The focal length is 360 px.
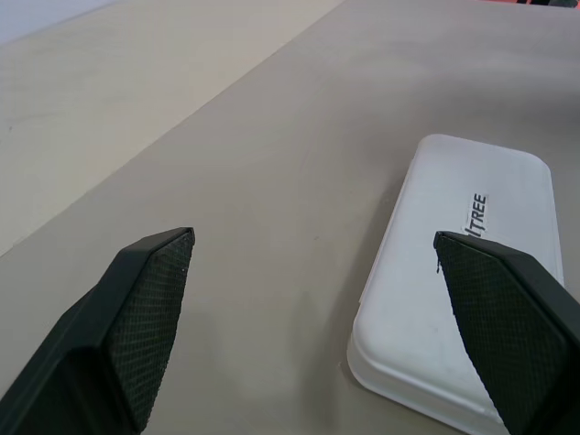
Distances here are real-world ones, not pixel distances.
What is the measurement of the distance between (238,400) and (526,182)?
0.661ft

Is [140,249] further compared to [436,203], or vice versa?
[436,203]

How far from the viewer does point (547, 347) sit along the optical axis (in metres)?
0.060

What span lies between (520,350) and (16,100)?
452 mm

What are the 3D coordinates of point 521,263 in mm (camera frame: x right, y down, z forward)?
(47, 9, 72)

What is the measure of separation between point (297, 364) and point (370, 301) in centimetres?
4.1

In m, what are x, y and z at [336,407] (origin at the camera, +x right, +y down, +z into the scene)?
(0.018, 0.074, 0.140)

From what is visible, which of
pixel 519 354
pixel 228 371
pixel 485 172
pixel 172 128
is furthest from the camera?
pixel 172 128

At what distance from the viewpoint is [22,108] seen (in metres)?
0.344

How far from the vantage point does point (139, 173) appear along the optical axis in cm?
26.4

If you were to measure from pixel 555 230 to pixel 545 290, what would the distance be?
0.512 feet

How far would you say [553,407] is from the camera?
0.059 metres

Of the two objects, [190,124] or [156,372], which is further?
[190,124]

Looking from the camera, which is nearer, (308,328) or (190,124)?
(308,328)

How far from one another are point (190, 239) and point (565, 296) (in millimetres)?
85

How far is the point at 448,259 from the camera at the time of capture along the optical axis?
9.5 cm

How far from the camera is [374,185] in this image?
0.788 ft

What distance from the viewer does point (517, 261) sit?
7.2 centimetres

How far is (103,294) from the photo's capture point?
0.208 ft

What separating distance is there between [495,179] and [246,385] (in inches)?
7.18

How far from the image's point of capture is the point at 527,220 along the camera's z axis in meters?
0.194

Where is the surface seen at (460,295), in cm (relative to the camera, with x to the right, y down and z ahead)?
(4.2, 1.9, 8.8)

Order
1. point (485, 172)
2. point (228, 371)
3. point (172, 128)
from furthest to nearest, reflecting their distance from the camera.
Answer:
point (172, 128) > point (485, 172) > point (228, 371)
